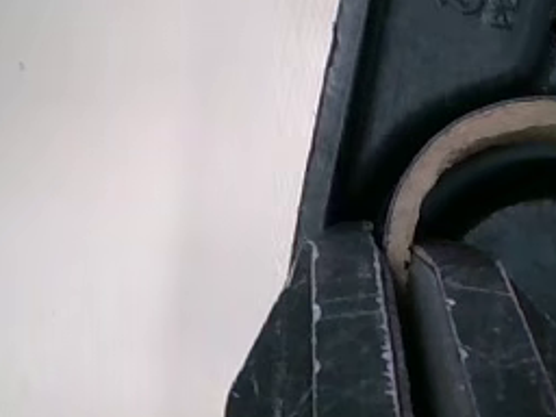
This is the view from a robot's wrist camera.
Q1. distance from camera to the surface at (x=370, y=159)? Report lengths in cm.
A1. 11 cm.

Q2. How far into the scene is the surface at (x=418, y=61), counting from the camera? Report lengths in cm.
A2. 11 cm.

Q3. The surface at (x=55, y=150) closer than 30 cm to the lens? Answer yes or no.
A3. Yes.

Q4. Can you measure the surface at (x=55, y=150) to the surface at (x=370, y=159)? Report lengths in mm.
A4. 56 mm.

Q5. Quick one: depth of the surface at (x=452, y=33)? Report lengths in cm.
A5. 11 cm.

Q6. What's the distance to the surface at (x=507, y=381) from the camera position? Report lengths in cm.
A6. 7 cm.

